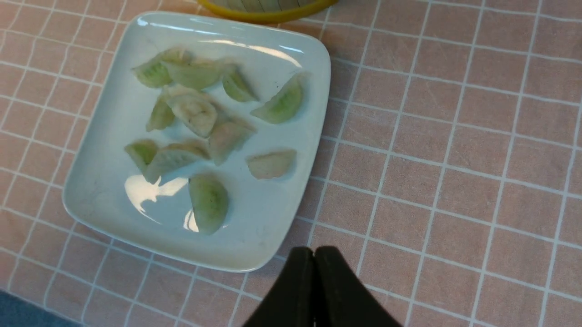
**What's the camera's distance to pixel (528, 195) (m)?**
0.340 m

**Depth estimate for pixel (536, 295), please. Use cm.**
32.2 cm

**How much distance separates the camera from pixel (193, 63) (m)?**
0.423 m

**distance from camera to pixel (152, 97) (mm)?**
433 mm

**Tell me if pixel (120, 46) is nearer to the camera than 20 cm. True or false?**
False

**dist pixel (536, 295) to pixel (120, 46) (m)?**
0.451 m

